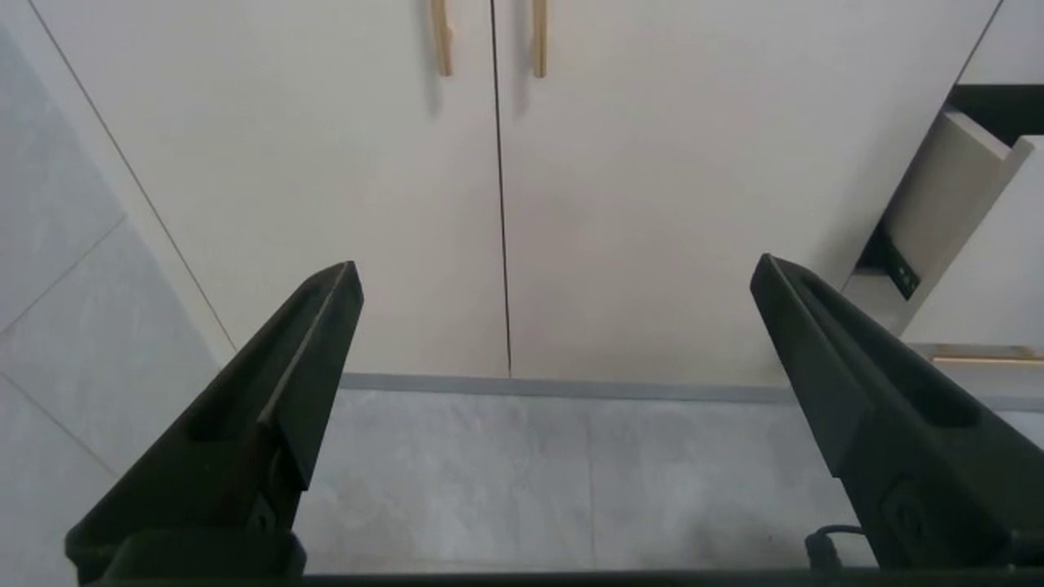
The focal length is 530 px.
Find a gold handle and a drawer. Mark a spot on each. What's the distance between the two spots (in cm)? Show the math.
Gold handle: pixel (542, 62), depth ≈ 43.6 cm
Drawer: pixel (958, 245), depth ≈ 47.2 cm
Difference across the image ≈ 40.8 cm
Depth difference = 47.2 - 43.6 = 3.6 cm
Distance = sqrt(difference across the image^2 + depth difference^2) = sqrt(40.8^2 + 3.6^2) = 41.0 cm
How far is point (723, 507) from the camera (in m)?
0.720
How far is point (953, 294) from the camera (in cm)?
50.5
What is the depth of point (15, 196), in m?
0.457
